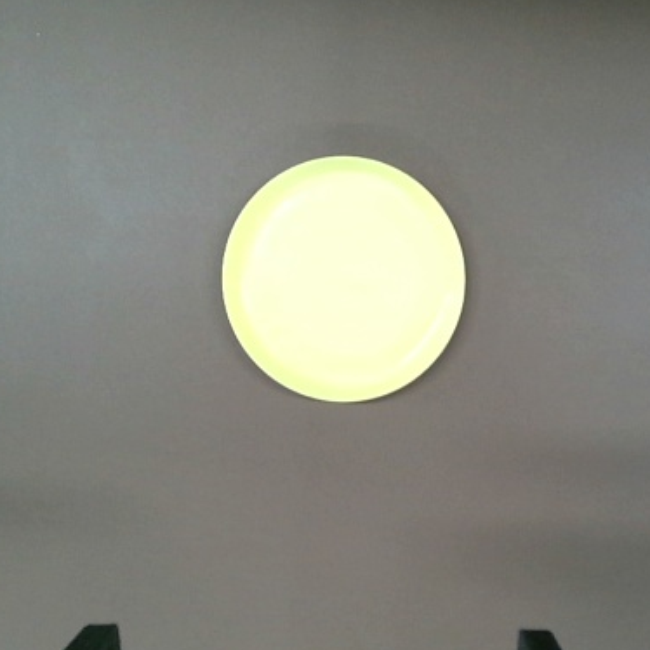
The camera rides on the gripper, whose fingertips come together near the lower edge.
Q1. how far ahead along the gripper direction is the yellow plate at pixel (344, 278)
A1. 0.382 meters

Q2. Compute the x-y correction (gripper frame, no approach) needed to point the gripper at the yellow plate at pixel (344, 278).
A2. left: 0.006 meters, up: 0.111 meters

